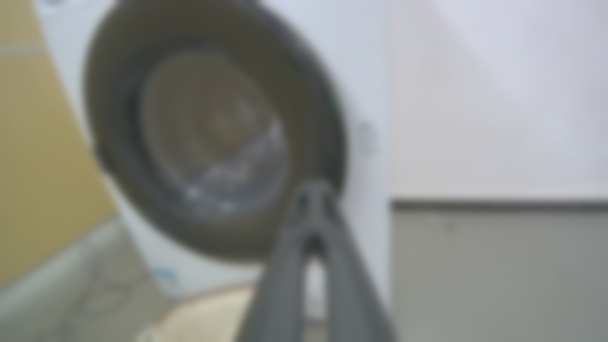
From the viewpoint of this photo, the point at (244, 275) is 603mm away.
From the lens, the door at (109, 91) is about 451mm away.
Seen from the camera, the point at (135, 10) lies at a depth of 360mm.
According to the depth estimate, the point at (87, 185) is 1045mm from the camera.
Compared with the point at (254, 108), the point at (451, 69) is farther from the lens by 309mm.
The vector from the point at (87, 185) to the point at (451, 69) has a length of 1385mm.
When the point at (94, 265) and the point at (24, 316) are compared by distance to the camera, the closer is the point at (24, 316).
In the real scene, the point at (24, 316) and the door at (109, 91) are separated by 880mm, point to point.
